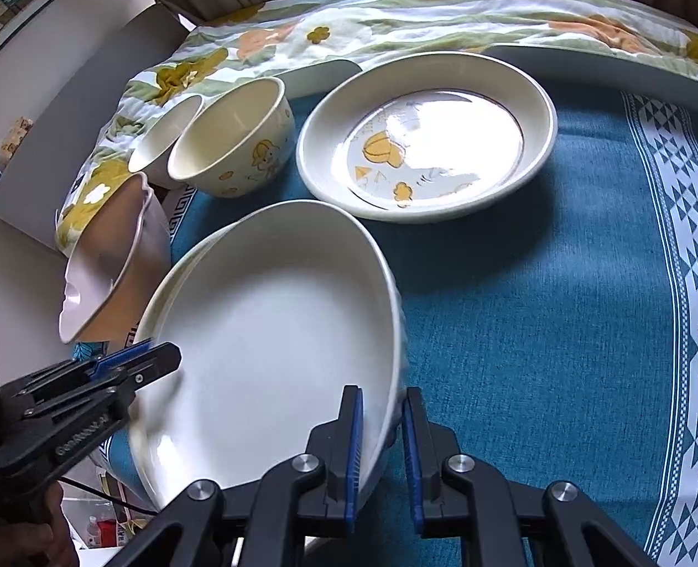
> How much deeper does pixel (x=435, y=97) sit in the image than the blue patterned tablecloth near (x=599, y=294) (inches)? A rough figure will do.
4 inches more distance.
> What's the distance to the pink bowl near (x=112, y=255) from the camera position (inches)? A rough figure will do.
Somewhere near 12 inches.
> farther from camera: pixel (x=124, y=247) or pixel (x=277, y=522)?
My answer is pixel (x=124, y=247).
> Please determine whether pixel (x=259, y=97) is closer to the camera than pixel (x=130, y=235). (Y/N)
Y
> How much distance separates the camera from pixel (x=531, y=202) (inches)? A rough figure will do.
7 inches from the camera.
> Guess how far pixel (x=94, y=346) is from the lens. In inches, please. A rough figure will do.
I'd estimate 11 inches.
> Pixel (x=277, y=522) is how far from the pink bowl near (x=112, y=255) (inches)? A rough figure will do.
About 14 inches apart.
